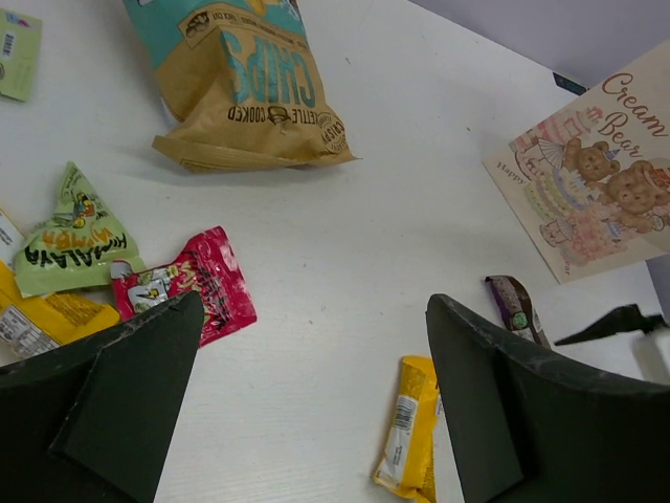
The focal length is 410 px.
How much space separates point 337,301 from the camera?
0.405 m

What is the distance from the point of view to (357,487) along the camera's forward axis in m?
0.355

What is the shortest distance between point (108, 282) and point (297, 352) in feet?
0.543

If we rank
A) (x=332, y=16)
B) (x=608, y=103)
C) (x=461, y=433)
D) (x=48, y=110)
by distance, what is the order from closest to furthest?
(x=461, y=433), (x=48, y=110), (x=608, y=103), (x=332, y=16)

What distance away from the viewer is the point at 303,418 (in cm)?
35.2

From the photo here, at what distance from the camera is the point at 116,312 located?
29.8cm

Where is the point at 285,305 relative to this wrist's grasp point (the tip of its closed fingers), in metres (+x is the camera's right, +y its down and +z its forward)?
(-0.033, 0.029, 0.229)

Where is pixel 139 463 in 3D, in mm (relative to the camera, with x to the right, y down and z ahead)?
(-47, 52, 103)

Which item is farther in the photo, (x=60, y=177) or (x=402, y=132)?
(x=402, y=132)

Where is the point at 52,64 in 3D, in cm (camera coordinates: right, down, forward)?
(-23.6, -16.4, 35.0)

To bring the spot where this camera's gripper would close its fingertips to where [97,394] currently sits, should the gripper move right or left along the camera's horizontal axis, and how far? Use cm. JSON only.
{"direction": "left", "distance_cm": 4.2}

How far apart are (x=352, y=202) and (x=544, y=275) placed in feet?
1.027

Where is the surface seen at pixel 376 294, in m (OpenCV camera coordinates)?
(0.051, 0.041, 0.429)

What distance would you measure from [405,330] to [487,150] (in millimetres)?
329

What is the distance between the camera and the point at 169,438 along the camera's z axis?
122mm

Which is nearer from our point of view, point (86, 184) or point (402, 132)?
point (86, 184)

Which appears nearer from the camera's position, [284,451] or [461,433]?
[461,433]

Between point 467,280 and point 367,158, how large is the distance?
7.44 inches

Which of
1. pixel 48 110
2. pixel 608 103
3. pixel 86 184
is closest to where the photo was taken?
pixel 86 184

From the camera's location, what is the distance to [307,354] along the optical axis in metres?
0.373

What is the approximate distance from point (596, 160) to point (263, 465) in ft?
1.609

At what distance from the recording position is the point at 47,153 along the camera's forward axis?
32.5 cm

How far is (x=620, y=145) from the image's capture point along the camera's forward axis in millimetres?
459

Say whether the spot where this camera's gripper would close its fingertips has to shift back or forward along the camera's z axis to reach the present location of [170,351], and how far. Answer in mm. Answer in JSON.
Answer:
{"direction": "back", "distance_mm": 28}

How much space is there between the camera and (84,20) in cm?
37.6

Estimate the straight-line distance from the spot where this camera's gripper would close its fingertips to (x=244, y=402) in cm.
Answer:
22.1

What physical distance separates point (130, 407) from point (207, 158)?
0.905ft
